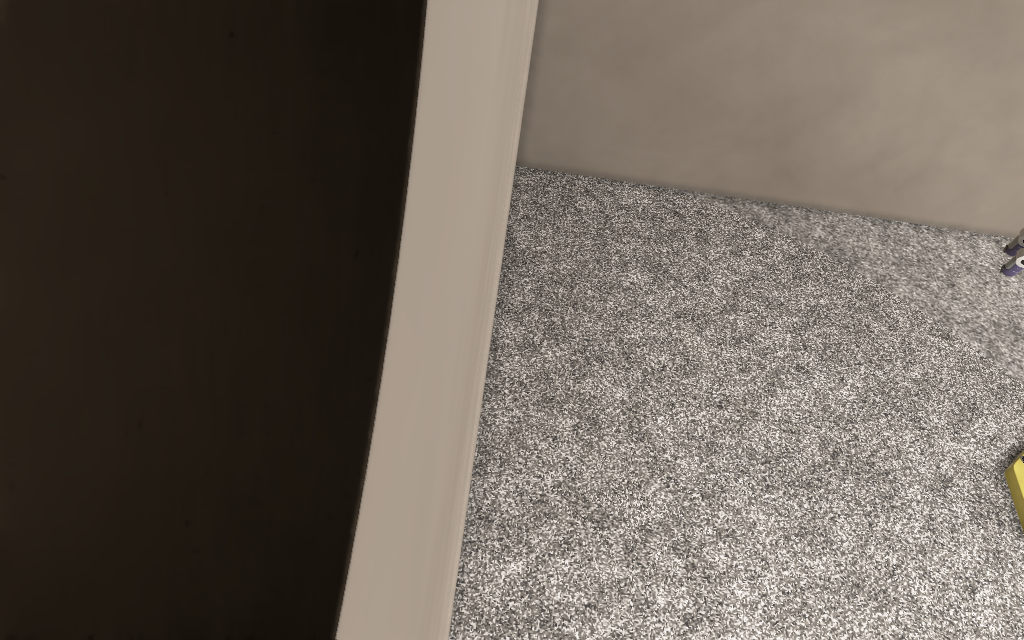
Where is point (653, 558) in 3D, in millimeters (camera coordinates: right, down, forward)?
(383, 646, 2084)

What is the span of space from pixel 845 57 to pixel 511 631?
2053mm

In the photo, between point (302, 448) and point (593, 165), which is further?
point (593, 165)

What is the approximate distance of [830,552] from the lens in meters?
2.148

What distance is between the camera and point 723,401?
7.949 ft

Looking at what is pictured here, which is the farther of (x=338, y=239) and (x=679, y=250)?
(x=679, y=250)

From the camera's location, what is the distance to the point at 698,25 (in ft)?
8.124

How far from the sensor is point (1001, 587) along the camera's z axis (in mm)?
2138

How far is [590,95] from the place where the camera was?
107.12 inches

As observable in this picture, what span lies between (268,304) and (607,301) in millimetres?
2381

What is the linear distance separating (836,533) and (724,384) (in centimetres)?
54.3

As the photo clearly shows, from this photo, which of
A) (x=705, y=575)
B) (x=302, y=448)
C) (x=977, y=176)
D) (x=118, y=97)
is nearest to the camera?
(x=118, y=97)

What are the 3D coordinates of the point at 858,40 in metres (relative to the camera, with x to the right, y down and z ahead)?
(1.109, -0.895, 2.464)

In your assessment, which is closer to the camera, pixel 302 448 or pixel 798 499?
pixel 302 448

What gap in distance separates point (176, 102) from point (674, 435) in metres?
2.255

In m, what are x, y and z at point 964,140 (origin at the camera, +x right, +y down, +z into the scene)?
(1.598, -0.634, 2.717)

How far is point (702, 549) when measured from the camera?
2114 mm

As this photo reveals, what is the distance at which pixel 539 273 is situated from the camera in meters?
2.671

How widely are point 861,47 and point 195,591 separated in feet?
8.946

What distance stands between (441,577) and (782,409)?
247.3 centimetres

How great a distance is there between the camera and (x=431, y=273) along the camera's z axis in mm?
30

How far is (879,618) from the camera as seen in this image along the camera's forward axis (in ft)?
6.718

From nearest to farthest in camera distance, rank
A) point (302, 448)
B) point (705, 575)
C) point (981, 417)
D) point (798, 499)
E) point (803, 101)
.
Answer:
1. point (302, 448)
2. point (705, 575)
3. point (798, 499)
4. point (981, 417)
5. point (803, 101)
